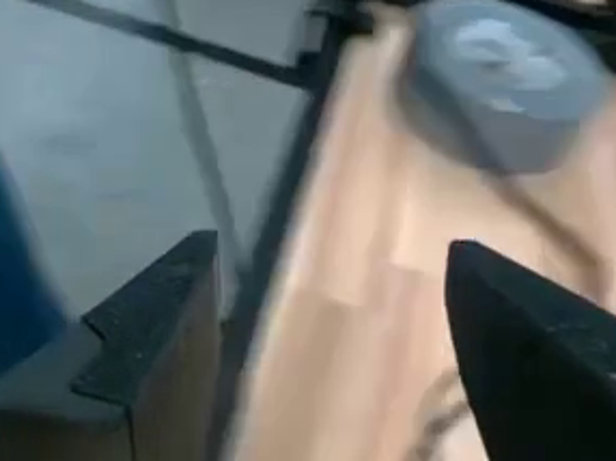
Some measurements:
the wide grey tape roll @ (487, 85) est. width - 12.4 centimetres.
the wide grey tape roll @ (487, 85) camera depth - 43.6 centimetres.
